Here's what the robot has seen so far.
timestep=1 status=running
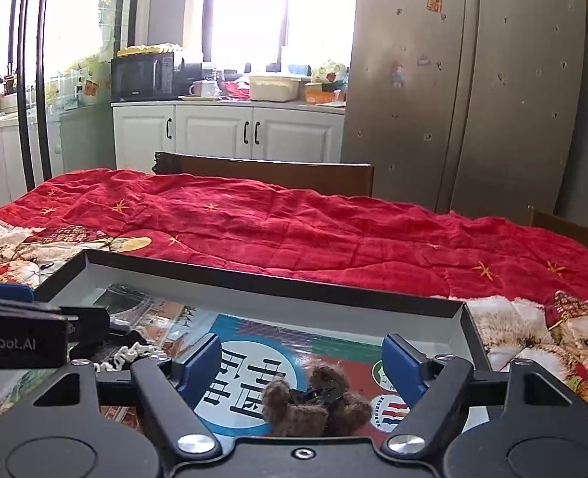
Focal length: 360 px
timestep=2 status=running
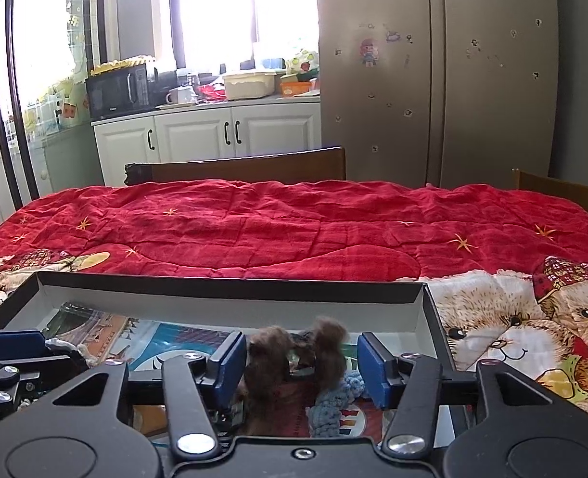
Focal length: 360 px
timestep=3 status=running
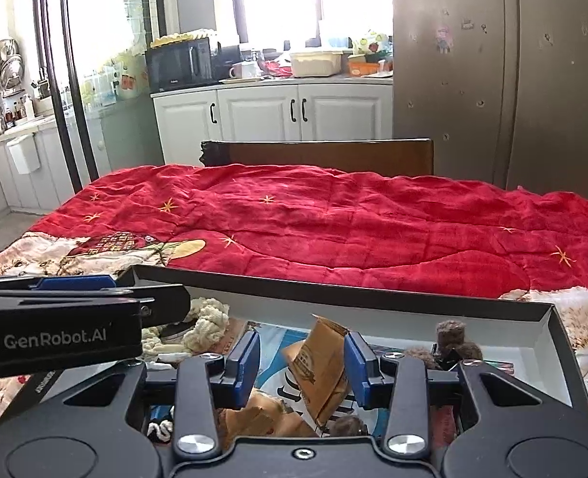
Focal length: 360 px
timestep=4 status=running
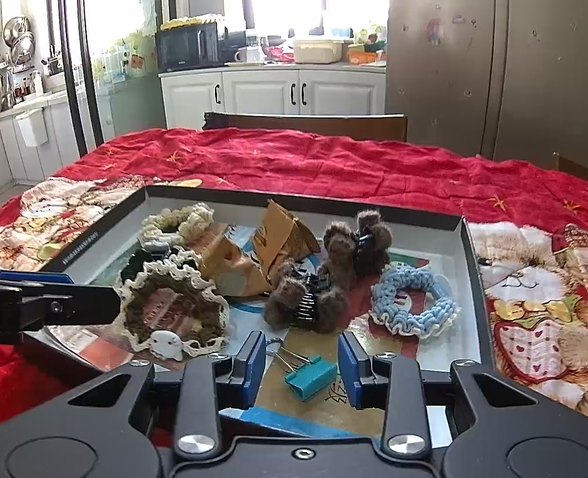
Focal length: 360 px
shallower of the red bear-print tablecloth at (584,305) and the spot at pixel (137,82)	The red bear-print tablecloth at (584,305)
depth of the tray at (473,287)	219 mm
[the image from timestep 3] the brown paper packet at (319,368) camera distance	176 mm
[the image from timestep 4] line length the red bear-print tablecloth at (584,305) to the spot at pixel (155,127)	2380 mm
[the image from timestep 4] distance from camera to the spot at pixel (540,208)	362 mm
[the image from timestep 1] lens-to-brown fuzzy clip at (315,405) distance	163 mm
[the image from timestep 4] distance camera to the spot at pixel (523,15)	887 mm
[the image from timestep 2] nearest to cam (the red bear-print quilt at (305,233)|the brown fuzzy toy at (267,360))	The brown fuzzy toy
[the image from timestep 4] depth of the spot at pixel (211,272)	232 mm
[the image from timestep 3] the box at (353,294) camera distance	231 mm
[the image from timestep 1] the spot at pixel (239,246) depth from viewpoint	381 mm
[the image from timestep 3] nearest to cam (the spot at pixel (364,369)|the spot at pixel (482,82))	The spot at pixel (364,369)
